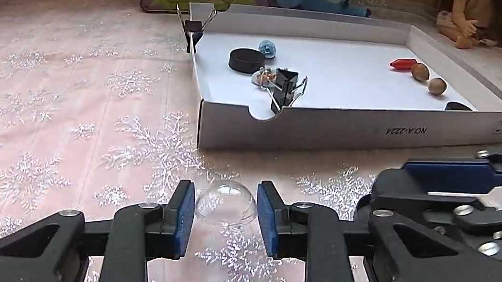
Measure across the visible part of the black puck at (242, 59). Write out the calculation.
Physical span ≈ 3.3 cm
Edge pixels: (228, 58), (265, 63)
Apparent span = √((265 − 228)² + (63 − 58)²) = 37 px
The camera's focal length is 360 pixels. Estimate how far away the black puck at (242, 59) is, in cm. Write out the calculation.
Distance from the camera = focal length × physical span / apparent span = 360 × 3.3 / 37 = 32.1 cm
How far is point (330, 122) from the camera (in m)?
0.224
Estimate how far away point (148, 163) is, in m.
0.209
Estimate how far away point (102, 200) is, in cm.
17.8
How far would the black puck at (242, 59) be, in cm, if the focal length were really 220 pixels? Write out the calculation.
Distance from the camera = focal length × physical span / apparent span = 220 × 3.3 / 37 = 19.6 cm
